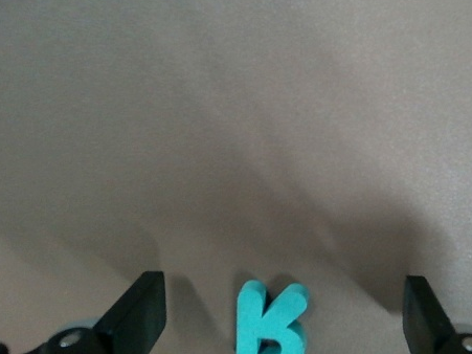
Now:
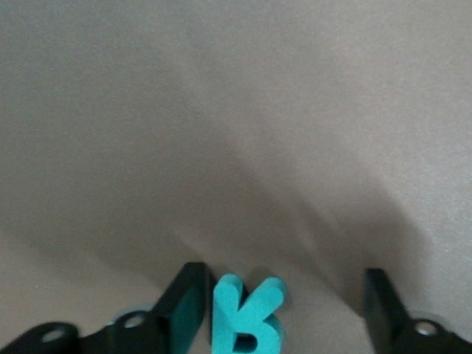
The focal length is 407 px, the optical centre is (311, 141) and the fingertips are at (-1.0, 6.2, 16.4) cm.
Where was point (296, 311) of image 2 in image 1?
[318, 317]
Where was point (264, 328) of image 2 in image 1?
[287, 334]
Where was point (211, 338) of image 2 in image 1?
[236, 344]
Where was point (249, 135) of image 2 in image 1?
[270, 143]
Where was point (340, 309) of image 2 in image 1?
[363, 315]
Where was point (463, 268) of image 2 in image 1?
out of view
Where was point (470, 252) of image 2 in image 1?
out of view
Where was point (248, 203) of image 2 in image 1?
[270, 210]
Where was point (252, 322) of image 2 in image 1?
[276, 327]
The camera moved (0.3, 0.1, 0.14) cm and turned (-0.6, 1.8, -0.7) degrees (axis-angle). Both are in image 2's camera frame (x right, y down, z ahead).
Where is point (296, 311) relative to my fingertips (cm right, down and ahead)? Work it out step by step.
Same point in image 1: (318, 317)
Lens distortion: small
Without the rotation = (318, 317) rotated by (0.6, -1.8, 0.7) degrees = (303, 312)
Parallax in x = 303 - 296 = 7 px, too small to triangulate
Depth ~ 15.1 cm
Right of the camera = (x - centre x) * depth / focal length = (296 - 311) * 15.1 / 407 = -0.6 cm
Down from the camera = (y - centre y) * depth / focal length = (311 - 141) * 15.1 / 407 = 6.3 cm
Offset = (right, down, depth) - fingertips = (-0.6, 6.3, 15.1) - (-1.0, 6.2, 16.4) = (0.4, 0.1, -1.3) cm
If I closed now, would that point be between the fingertips? yes
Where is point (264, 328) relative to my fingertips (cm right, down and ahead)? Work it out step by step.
Same point in image 1: (287, 334)
Lens distortion: small
Without the rotation = (287, 334) rotated by (0.6, -1.8, 0.7) degrees = (272, 329)
Parallax in x = 272 - 264 = 8 px, too small to triangulate
Depth ~ 14.4 cm
Right of the camera = (x - centre x) * depth / focal length = (264 - 311) * 14.4 / 407 = -1.7 cm
Down from the camera = (y - centre y) * depth / focal length = (328 - 141) * 14.4 / 407 = 6.6 cm
Offset = (right, down, depth) - fingertips = (-1.7, 6.6, 14.4) - (-1.0, 6.2, 16.4) = (-0.7, 0.4, -2.0) cm
If I closed now, would that point be between the fingertips? yes
